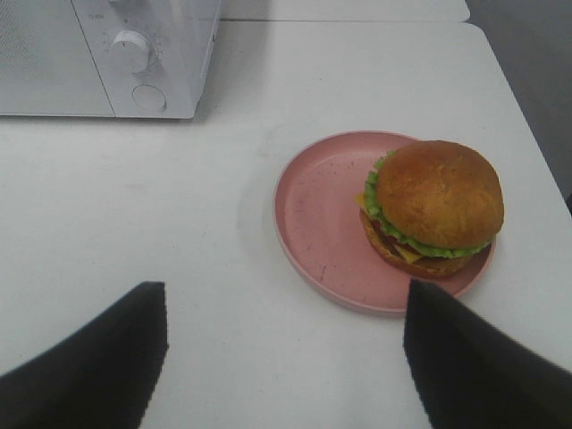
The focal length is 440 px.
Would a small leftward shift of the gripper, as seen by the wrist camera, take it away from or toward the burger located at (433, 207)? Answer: away from
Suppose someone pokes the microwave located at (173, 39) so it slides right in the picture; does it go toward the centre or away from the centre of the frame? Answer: toward the centre
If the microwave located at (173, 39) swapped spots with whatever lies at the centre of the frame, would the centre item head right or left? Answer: left
